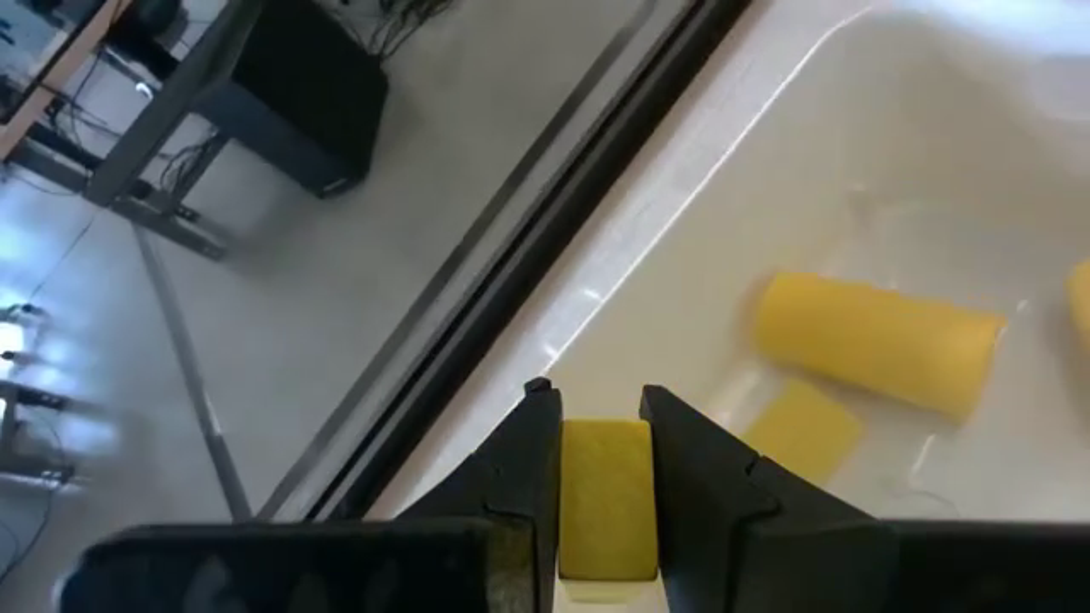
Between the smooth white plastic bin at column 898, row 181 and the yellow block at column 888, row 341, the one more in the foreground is the yellow block.
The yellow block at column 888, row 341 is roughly 2.8 cm across.
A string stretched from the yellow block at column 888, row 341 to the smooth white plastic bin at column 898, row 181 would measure 5.9 cm.
